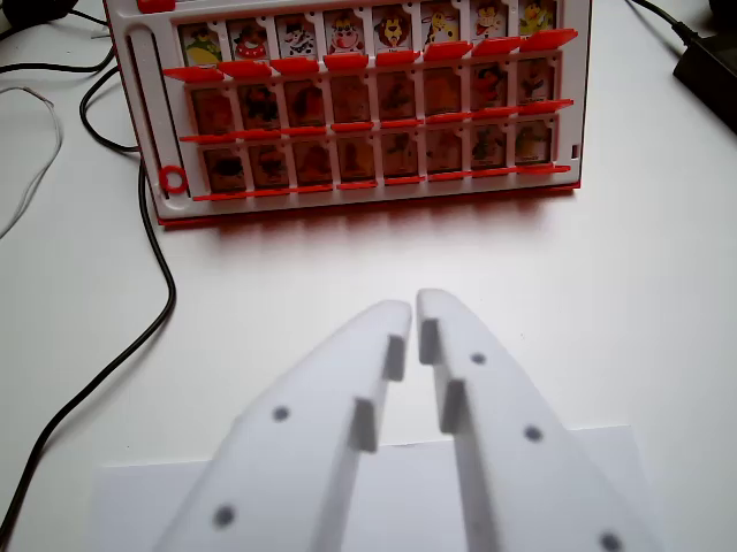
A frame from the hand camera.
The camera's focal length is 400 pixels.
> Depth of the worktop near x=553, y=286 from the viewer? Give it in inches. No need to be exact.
10 inches
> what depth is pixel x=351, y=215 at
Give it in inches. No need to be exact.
12 inches
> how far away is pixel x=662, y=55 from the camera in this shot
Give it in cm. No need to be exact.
37 centimeters
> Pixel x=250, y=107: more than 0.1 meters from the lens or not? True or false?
True
